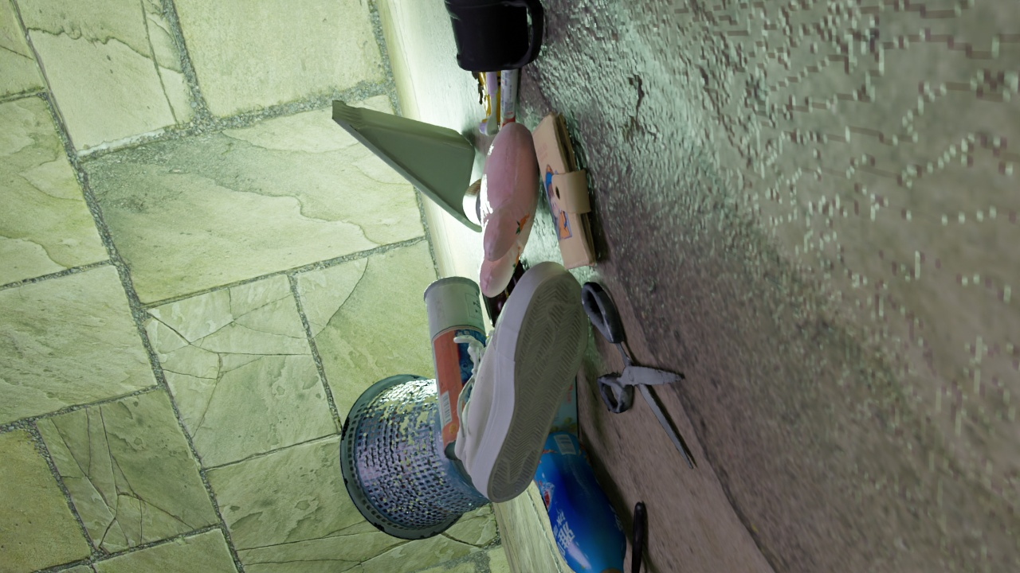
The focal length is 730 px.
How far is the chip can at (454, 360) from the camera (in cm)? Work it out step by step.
Opposite edges: (430, 284), (452, 458)
Real size across the line of sight ≈ 20.2 cm
Size in pixels = √((452 − 430)² + (458 − 284)²) = 175 px
Depth = focal length × real size ÷ size in pixels = 730 × 20.2 ÷ 175 = 84.3 cm
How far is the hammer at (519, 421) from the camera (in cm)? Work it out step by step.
Opposite edges: (540, 327), (481, 492)
Real size across the line of sight ≈ 25.0 cm
Size in pixels = √((540 − 481)² + (492 − 327)²) = 175 px
Depth = focal length × real size ÷ size in pixels = 730 × 25.0 ÷ 175 = 104.3 cm
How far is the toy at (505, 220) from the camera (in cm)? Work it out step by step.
Opposite edges: (508, 122), (505, 287)
Real size across the line of sight ≈ 14.6 cm
Size in pixels = √((508 − 505)² + (287 − 122)²) = 165 px
Depth = focal length × real size ÷ size in pixels = 730 × 14.6 ÷ 165 = 64.6 cm
